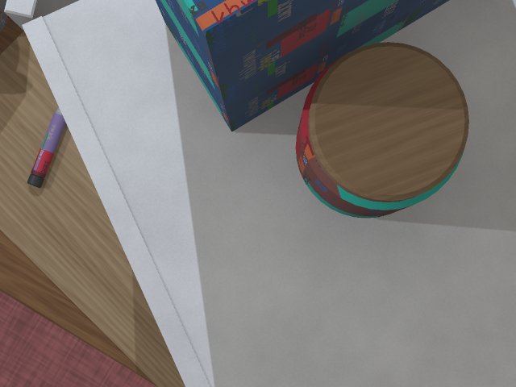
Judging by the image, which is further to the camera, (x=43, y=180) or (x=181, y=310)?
(x=43, y=180)

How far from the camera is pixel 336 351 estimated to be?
19.52 inches

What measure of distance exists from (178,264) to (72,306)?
469 mm

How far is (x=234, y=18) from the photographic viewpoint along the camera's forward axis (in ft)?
0.949

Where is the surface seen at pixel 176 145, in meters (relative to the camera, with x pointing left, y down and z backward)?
(0.038, -0.023, -0.503)

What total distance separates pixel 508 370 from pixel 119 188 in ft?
0.655

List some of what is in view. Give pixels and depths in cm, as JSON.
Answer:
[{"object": "marker", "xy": [47, 150], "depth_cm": 93.9}]

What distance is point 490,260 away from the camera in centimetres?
49.8

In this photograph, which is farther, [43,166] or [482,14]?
[43,166]

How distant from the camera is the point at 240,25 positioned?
30.1 cm

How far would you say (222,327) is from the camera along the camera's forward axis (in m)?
0.497

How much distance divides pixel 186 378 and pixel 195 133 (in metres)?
0.114

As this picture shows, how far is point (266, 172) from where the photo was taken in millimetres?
501

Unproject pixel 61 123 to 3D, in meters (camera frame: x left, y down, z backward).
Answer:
(0.173, -0.061, -0.942)

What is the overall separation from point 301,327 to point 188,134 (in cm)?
10.5

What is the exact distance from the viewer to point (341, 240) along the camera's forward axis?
499 millimetres

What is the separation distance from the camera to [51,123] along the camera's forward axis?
942 millimetres

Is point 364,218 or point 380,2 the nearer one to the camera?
point 380,2
